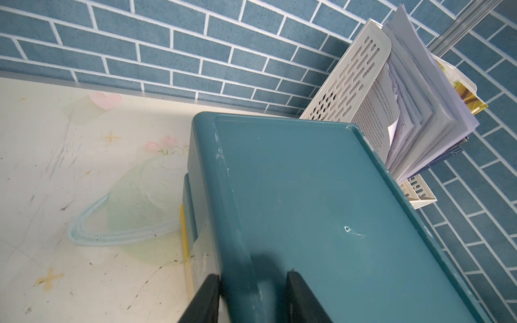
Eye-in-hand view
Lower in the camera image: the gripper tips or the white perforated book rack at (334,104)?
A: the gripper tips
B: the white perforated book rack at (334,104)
A

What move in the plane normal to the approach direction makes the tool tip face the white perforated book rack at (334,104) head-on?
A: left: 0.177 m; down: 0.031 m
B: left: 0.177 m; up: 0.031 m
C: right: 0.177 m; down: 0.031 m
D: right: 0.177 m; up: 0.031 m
D

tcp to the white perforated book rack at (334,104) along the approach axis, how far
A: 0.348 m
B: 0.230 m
A

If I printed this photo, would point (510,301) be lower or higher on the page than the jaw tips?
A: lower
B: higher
A

